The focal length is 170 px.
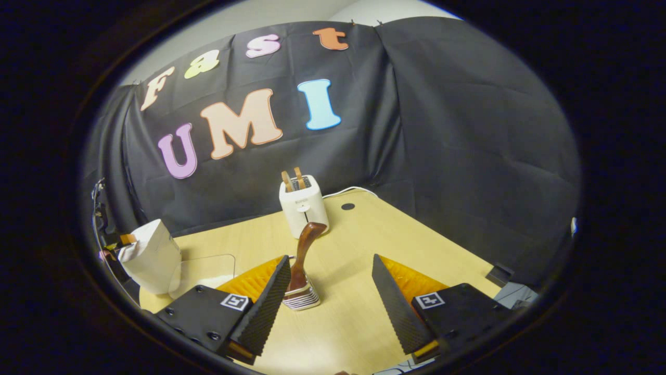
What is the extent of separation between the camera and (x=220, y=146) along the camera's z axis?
64.1 cm

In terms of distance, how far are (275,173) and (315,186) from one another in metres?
0.36

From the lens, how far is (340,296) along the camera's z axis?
11.37 inches

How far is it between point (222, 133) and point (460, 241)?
1.33m

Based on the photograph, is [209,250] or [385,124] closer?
[209,250]

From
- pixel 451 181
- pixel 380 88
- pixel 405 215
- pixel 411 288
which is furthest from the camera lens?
pixel 380 88

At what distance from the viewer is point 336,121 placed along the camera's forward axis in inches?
29.96

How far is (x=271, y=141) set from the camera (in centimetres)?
72.4

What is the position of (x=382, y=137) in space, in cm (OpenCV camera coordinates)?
(26.8, -33.1, 80.5)

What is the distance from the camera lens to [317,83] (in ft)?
2.25

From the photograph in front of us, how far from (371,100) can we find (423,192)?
63.1 centimetres

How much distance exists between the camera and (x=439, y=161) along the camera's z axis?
2.218 feet

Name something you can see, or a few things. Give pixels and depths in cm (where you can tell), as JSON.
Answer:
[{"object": "wooden table", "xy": [406, 244], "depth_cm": 40.7}, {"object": "white toaster", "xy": [303, 203], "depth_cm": 46.1}, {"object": "brown wooden spoon", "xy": [303, 249], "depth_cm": 24.2}, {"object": "cooker", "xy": [151, 256]}, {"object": "wire chopstick holder", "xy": [302, 300]}]

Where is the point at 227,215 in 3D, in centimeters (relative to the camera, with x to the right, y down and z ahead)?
(-54.6, 13.7, 73.9)

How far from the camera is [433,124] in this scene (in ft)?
2.09

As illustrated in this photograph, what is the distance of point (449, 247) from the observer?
345mm

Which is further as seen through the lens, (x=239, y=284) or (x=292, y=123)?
(x=292, y=123)

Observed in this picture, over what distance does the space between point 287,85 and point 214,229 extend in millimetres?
881
